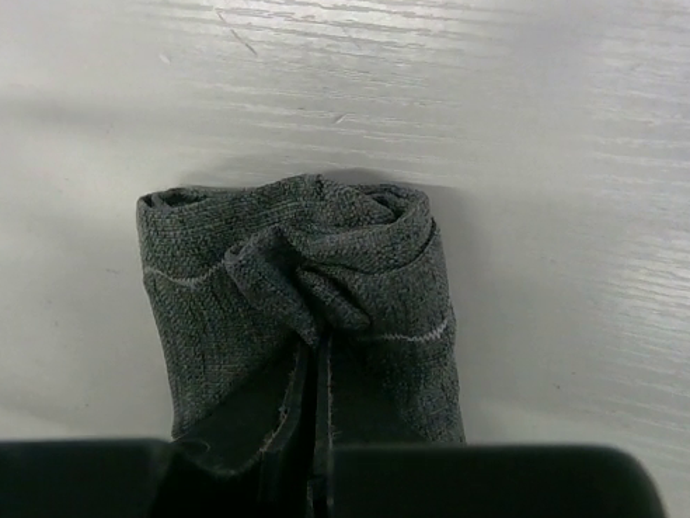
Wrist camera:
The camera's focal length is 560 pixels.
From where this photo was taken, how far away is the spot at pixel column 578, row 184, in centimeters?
13.1cm.

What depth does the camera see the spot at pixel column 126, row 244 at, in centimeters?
17.7cm.

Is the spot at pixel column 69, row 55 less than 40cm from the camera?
Yes.

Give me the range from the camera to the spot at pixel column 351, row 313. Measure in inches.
5.3in.

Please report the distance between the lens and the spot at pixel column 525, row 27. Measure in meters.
0.123m.

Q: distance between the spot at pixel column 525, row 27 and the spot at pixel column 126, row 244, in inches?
5.2in.

